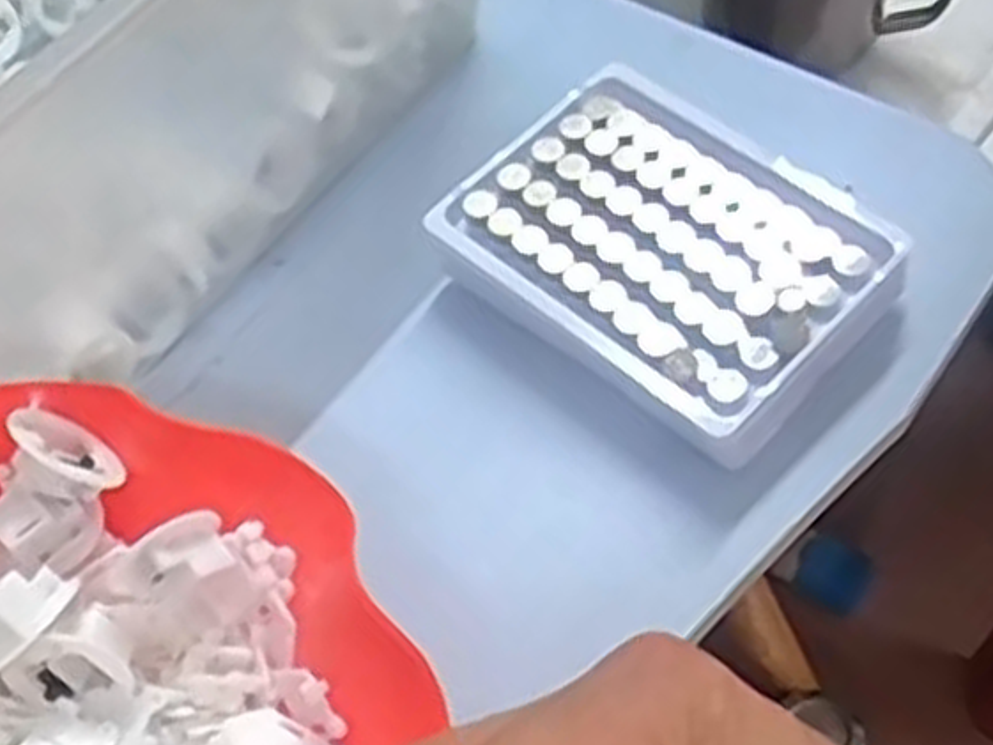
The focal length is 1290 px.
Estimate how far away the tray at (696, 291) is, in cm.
43.1
